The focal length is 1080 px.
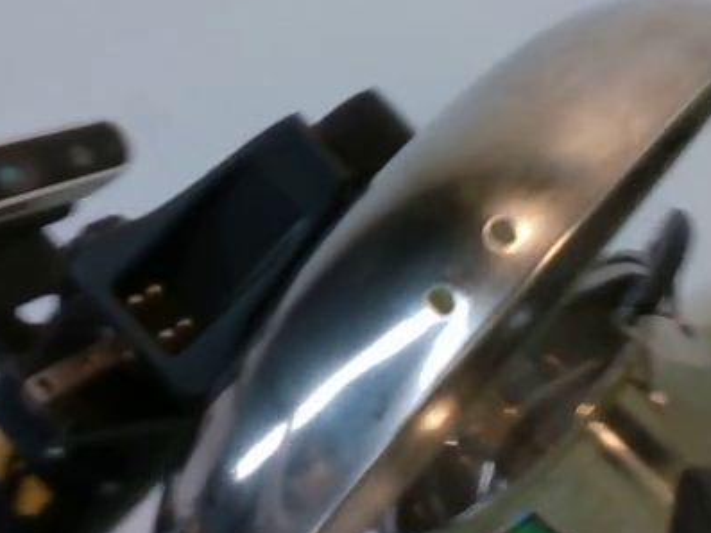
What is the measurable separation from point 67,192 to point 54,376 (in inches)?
3.57

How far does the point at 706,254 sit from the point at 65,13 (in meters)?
0.589

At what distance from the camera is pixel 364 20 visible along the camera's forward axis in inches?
31.63

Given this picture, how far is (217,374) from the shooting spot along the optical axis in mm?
281

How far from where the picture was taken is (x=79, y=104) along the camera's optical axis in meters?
1.038

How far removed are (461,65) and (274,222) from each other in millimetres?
516

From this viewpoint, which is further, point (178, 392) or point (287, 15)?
point (287, 15)

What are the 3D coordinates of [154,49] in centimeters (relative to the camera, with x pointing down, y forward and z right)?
(-19.1, 95.0, -17.6)

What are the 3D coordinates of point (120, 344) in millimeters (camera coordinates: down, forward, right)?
(21, 296, -64)

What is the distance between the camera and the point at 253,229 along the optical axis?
0.292 metres

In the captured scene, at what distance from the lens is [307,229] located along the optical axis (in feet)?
0.948

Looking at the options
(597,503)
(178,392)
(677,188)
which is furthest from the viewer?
(677,188)

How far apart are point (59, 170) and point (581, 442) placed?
1.005 ft

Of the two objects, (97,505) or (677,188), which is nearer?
(97,505)

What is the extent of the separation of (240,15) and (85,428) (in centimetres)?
62.7

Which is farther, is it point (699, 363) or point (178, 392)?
point (699, 363)

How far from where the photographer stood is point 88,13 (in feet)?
3.157

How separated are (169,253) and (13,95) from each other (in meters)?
0.852

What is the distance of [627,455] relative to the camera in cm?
55.8

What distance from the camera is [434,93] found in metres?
0.812

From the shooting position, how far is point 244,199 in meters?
0.292

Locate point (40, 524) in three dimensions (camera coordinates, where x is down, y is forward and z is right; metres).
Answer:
(0.081, 0.343, -0.099)

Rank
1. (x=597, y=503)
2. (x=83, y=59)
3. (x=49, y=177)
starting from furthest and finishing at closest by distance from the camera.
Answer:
(x=83, y=59)
(x=597, y=503)
(x=49, y=177)
